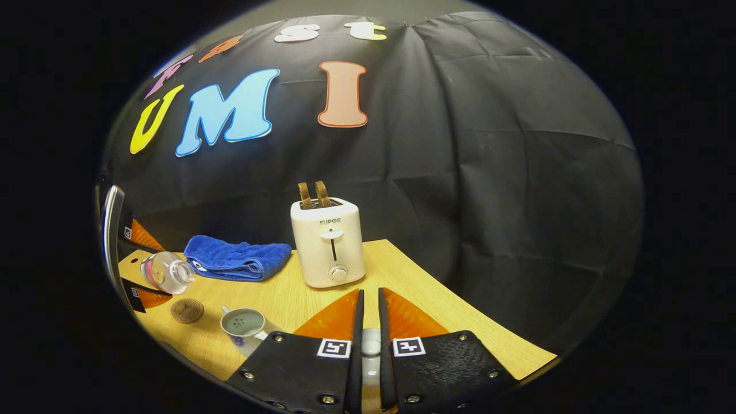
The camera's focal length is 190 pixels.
Question: Which of the wooden table at [437, 310] and the folded blue towel at [238, 259] is at the front, depth-wise?
Answer: the wooden table

Question: In terms of distance from the camera, does the white toaster at [328, 241] exceed the spot at [482, 197]?
Answer: nope

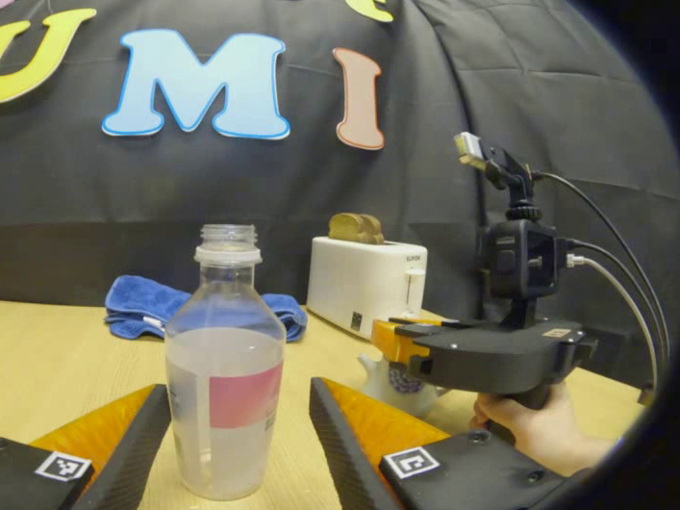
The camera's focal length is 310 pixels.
Question: Which of the spot at [144, 64] and the spot at [302, 479] is at the front, depth-wise?
Answer: the spot at [302, 479]

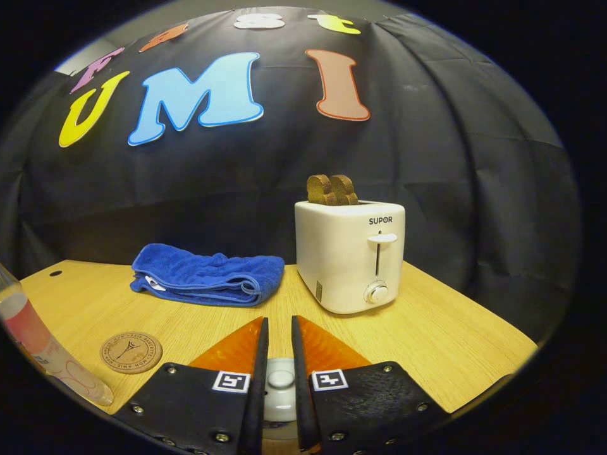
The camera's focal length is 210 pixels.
Question: Which of the spot at [407, 279] and the spot at [416, 347] is at the front, depth-wise?
Answer: the spot at [416, 347]

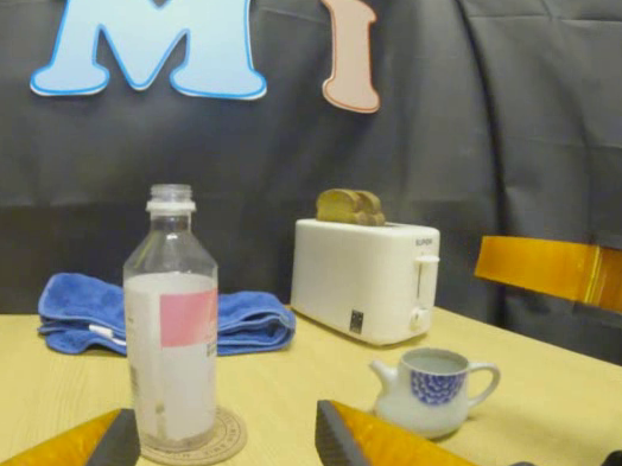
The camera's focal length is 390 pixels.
Question: Which of the coaster at [209, 447] and the spot at [537, 219] is at the front, depth-wise?
Answer: the coaster at [209, 447]

